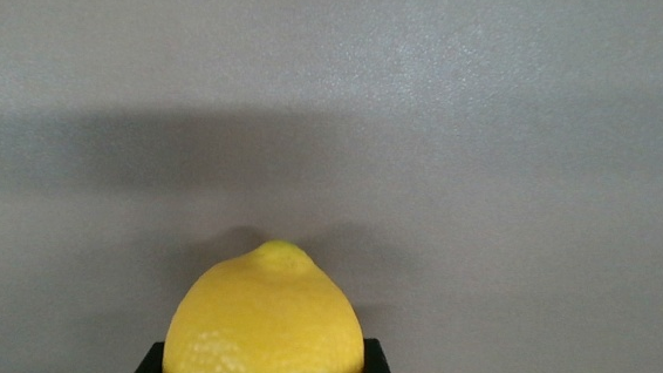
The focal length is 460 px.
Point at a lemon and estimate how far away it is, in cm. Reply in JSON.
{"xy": [262, 357], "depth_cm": 11.8}
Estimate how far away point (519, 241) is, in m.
0.171
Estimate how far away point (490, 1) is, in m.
0.156
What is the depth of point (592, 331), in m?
0.178
